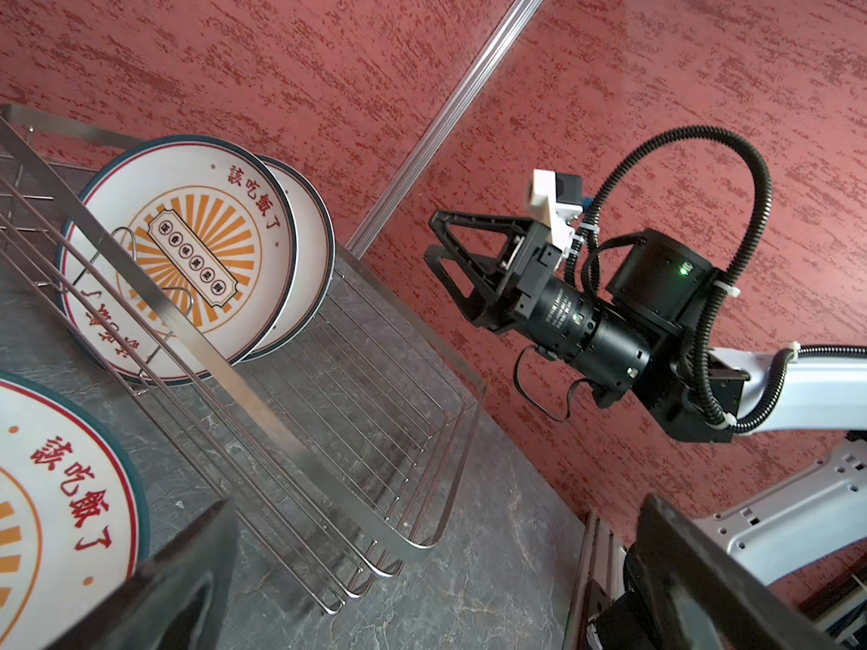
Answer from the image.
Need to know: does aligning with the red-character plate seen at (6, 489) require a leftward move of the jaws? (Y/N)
Y.

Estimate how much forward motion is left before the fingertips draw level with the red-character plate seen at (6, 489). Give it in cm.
Something like 7.9 centimeters.

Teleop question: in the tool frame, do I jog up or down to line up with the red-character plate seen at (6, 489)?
It's down.

